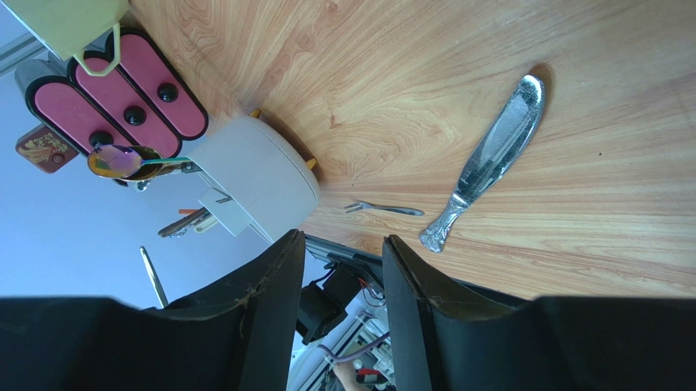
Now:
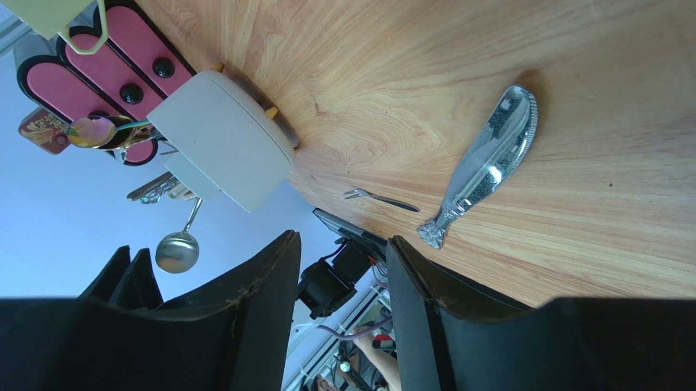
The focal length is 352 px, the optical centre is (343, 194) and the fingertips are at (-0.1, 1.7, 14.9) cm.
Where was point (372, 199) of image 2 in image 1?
[374, 211]
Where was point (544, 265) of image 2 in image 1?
[542, 247]
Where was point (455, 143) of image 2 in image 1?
[468, 137]
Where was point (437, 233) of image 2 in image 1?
[440, 234]
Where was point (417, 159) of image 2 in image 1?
[429, 158]
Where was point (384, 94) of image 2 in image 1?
[407, 98]
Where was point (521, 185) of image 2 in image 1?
[525, 168]
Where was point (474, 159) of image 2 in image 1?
[485, 150]
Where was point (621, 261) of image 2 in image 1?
[610, 226]
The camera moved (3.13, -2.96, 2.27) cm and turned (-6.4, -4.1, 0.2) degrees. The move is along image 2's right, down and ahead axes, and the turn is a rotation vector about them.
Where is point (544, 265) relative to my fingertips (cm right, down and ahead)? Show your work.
Match in image 1: (542, 247)
Lens distortion: small
With the camera's turn undone = (542, 247) rotated by (6.4, 4.1, -0.2) degrees = (574, 208)
Shift in y = 208 − 265 = -57 px
Pixels from centre = 208 − 194 = 14 px
Depth = (focal length × move down − pixels from centre × move ahead) / shift = (352 × (-2.96) − 14 × 2.27) / (-57) = (-1041.92 − 31.78) / (-57) = -1073.7 / (-57) = 18.8 cm
Right of the camera ≈ 10.9 cm
Down from the camera ≈ 3.8 cm
Offset = (right, down, depth) − fingertips = (10.9, 3.8, 18.8) − (-0.1, 1.7, 14.9) = (11.0, 2.1, 3.9) cm
Between the fingers? no
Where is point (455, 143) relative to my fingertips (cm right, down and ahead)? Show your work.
Match in image 1: (468, 137)
Lens distortion: small
With the camera's turn undone = (468, 137) rotated by (6.4, 4.1, -0.2) degrees = (501, 93)
Shift in y = 93 − 143 = -50 px
Pixels from centre = 93 − 194 = -101 px
Depth = (focal length × move down − pixels from centre × move ahead) / shift = (352 × (-2.96) − (-101) × 2.27) / (-50) = (-1041.92 − (-229.27)) / (-50) = -812.65 / (-50) = 16.3 cm
Right of the camera = (x − centre x) × depth / focal length = (455 − 343) × 16.3 / 352 = 5.2 cm
Down from the camera = (y − centre y) × depth / focal length = (143 − 194) × 16.3 / 352 = -2.4 cm
Offset = (right, down, depth) − fingertips = (5.2, -2.4, 16.3) − (-0.1, 1.7, 14.9) = (5.3, -4.1, 1.4) cm
Between the fingers? no
